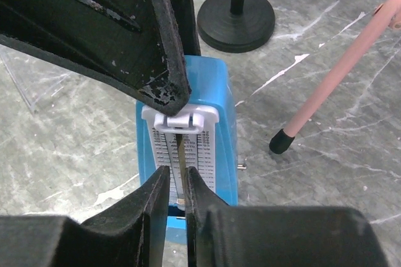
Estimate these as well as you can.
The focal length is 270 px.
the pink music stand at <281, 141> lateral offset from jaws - Right: 10.7 cm.
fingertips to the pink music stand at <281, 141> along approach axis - 10.2 cm.
